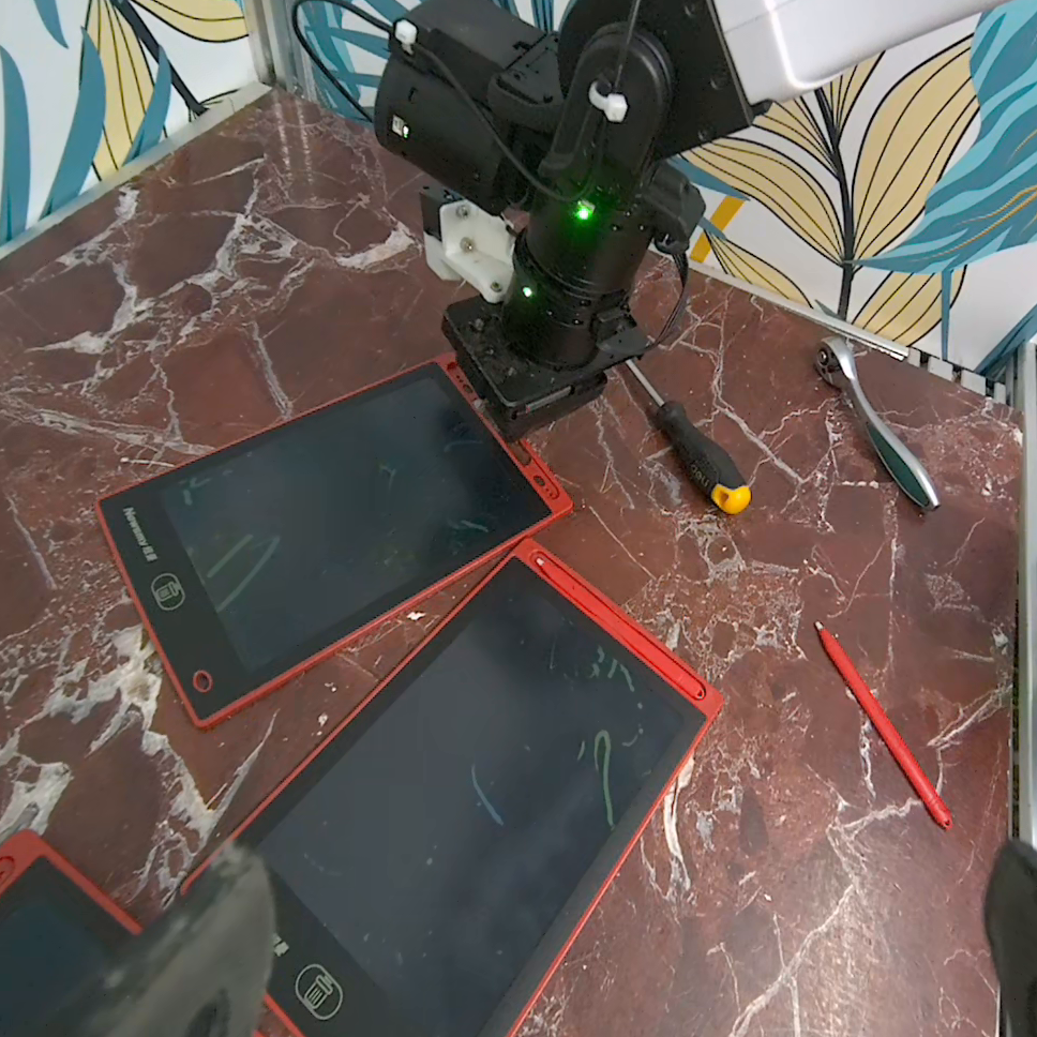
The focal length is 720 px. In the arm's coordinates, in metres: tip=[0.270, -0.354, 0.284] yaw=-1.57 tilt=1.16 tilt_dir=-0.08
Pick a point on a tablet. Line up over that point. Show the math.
Tablet: pixel (311, 528)
Where the gripper would land: (507, 1024)
Error right in the picture ≈ -0.132 m
Error up in the picture ≈ 0.213 m
Picture right, in the arm's axes = (cos(yaw), sin(yaw)) = (cos(-1.57), sin(-1.57)) = (0.001, -1.000)
Picture up, in the arm's axes = (-sin(yaw), cos(yaw)) = (1.000, 0.001)
Move = error right × picture right + error up × picture up = -0.132 × (0.001, -1.000) + 0.213 × (1.000, 0.001) = (0.213, 0.132) m
Target = tip + move = (0.270, -0.354) + (0.213, 0.132) = (0.483, -0.222) m
Distance to move = √(0.213² + 0.132²) = 0.251 m
Already lined up (within 0.02 m)? 0.251 ≥ 0.02, so no
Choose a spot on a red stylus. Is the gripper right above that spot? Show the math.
Red stylus: pixel (868, 702)
Where the gripper would land: (507, 1024)
Error right in the picture ≈ 0.191 m
Error up in the picture ≈ 0.141 m
Picture right, in the arm's axes = (cos(yaw), sin(yaw)) = (cos(-1.57), sin(-1.57)) = (0.001, -1.000)
Picture up, in the arm's axes = (-sin(yaw), cos(yaw)) = (1.000, 0.001)
Move = error right × picture right + error up × picture up = 0.191 × (0.001, -1.000) + 0.141 × (1.000, 0.001) = (0.141, -0.191) m
Target = tip + move = (0.270, -0.354) + (0.141, -0.191) = (0.411, -0.545) m
Distance to move = √(0.141² + (-0.191)²) = 0.237 m
Lined up (within 0.02 m)? 0.237 ≥ 0.02, so no
